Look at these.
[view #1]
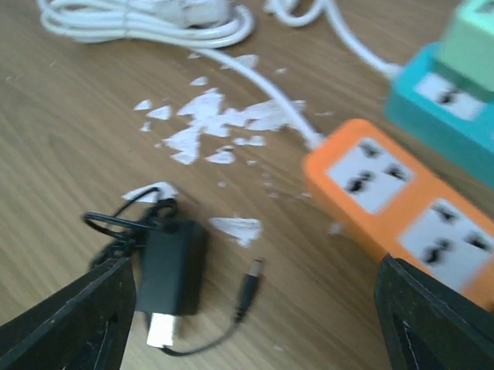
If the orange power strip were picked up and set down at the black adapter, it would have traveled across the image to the left.
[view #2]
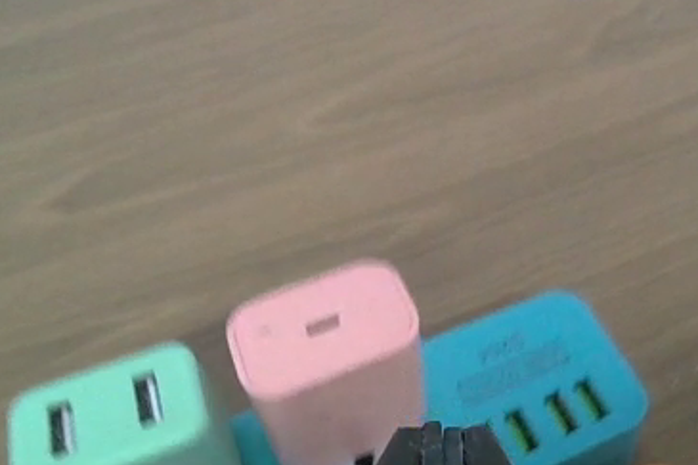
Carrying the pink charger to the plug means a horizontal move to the left in the frame.
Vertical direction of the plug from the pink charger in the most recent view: down
